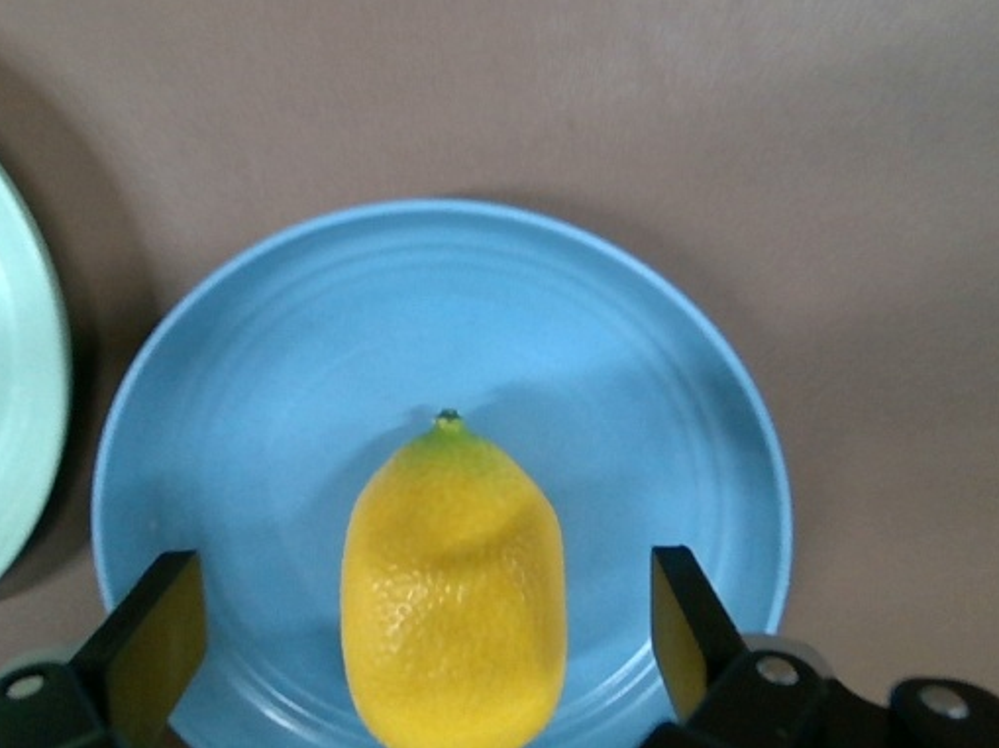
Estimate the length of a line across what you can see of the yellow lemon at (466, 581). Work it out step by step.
Physical size ≈ 5.6 cm
Opposite edges: (342, 581), (564, 581)
Size in the image = 564 − 342 = 222 px
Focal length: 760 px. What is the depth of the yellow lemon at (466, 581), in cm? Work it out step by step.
Distance = focal length × physical size / size in the image = 760 × 5.6 / 222 = 19.2 cm
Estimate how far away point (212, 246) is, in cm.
22.7
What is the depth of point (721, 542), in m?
0.220
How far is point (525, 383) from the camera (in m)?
0.223
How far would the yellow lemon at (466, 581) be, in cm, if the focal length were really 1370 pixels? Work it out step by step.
Distance = focal length × physical size / size in the image = 1370 × 5.6 / 222 = 34.6 cm
